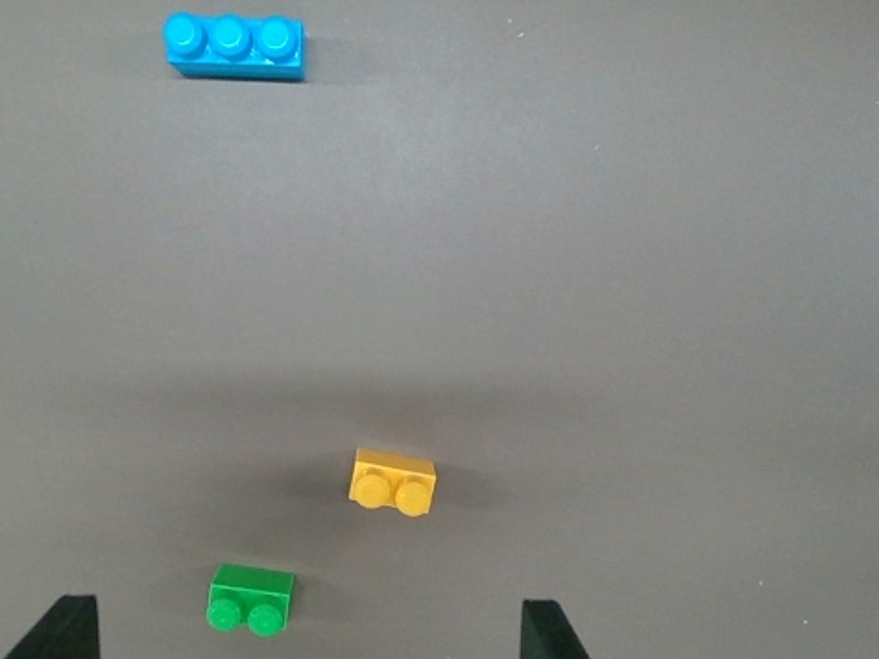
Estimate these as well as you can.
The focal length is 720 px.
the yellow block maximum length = 6.2 cm
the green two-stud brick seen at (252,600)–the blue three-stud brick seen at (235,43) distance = 40.9 cm
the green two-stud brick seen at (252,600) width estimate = 6.3 cm
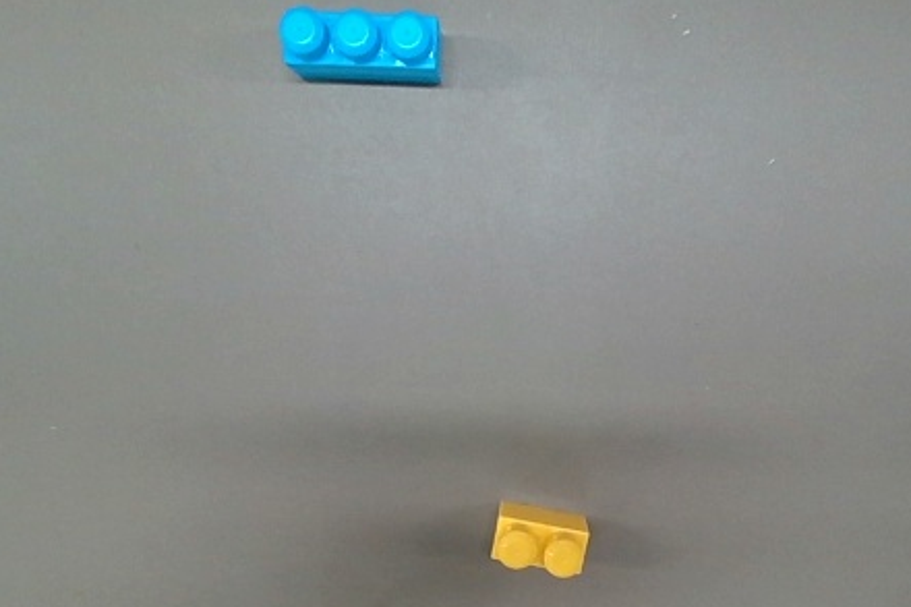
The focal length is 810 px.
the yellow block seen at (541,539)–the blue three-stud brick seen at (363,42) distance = 33.2 cm
